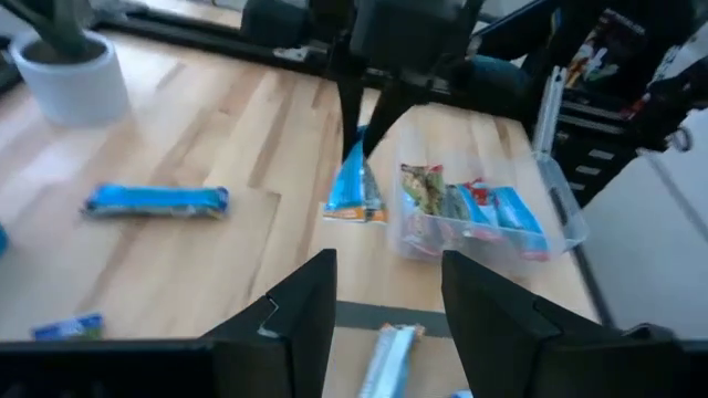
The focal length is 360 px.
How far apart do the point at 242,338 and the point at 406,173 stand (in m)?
0.392

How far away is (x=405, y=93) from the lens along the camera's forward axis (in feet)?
0.811

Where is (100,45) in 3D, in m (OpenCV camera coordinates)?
(-0.305, -0.186, 0.421)

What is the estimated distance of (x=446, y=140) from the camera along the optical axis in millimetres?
553

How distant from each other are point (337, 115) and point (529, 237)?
319 millimetres

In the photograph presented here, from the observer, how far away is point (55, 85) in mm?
390

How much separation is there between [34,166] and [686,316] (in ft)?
5.806

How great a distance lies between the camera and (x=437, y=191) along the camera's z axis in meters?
0.423

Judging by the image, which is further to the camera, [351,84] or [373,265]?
[373,265]

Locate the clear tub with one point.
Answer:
(487, 210)

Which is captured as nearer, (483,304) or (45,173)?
(483,304)

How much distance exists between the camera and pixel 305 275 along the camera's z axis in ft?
0.275

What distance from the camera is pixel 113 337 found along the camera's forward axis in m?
0.284

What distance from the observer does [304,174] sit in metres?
0.447

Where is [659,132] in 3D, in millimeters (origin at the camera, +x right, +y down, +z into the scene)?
(543, -126, 635)

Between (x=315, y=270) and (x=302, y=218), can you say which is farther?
(x=302, y=218)

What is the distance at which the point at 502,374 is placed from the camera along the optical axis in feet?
0.228

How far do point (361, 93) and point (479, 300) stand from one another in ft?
0.649
